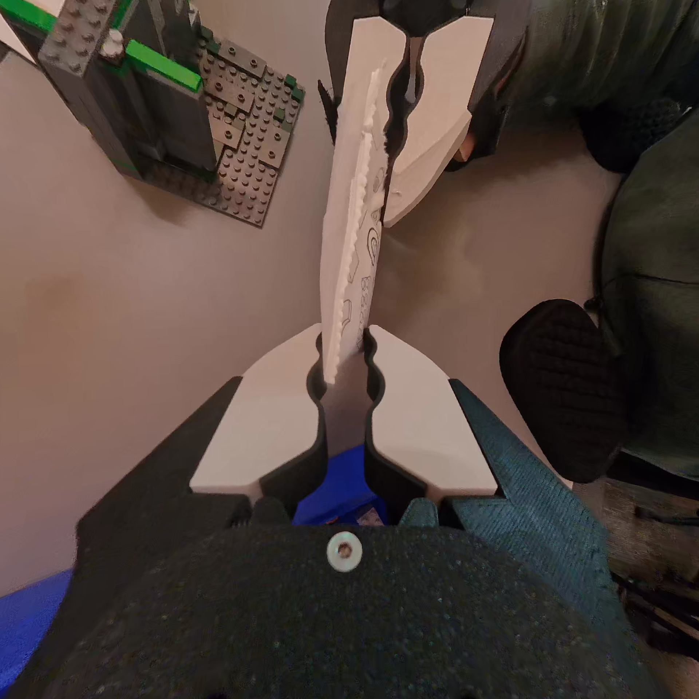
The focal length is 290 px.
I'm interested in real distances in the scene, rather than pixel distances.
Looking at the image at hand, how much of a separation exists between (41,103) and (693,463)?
599 millimetres

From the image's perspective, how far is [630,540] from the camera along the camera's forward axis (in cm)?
138.0

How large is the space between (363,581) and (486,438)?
4.6 cm

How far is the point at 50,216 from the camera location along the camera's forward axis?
18.5cm

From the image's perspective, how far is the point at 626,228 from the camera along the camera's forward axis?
321 millimetres

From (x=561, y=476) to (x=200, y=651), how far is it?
1.210 feet

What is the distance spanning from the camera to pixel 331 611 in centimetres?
4.2

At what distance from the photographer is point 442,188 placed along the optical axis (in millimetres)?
284

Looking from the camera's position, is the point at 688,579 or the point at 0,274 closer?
the point at 0,274

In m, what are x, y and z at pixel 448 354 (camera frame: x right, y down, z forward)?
(0.092, 0.004, 0.273)

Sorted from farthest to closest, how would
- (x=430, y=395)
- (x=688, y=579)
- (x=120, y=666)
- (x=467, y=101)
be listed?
(x=688, y=579) > (x=467, y=101) > (x=430, y=395) > (x=120, y=666)

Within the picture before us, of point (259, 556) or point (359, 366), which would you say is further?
point (359, 366)

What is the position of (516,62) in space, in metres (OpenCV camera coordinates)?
(0.125, -0.214, 0.219)

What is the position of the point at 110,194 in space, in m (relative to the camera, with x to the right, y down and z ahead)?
(-0.160, -0.103, 0.196)

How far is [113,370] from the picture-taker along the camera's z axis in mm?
190

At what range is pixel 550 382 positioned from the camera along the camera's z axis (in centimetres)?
28.4

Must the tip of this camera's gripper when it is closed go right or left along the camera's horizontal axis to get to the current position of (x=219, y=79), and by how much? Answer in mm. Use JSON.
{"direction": "left", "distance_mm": 95}

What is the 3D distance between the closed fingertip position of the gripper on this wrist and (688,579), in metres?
2.440

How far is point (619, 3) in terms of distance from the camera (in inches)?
8.75

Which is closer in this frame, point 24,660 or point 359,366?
point 24,660

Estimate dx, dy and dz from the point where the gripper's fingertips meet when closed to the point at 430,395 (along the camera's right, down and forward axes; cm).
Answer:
(2.6, 2.3, -5.5)

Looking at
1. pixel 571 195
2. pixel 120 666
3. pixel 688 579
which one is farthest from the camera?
pixel 688 579

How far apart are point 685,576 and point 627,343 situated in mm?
2152

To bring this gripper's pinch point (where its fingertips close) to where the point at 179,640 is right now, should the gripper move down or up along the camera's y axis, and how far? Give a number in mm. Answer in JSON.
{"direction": "down", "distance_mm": 48}

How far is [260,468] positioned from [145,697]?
1.36 inches

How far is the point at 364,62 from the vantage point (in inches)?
5.30

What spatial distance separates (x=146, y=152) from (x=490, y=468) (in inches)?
10.46
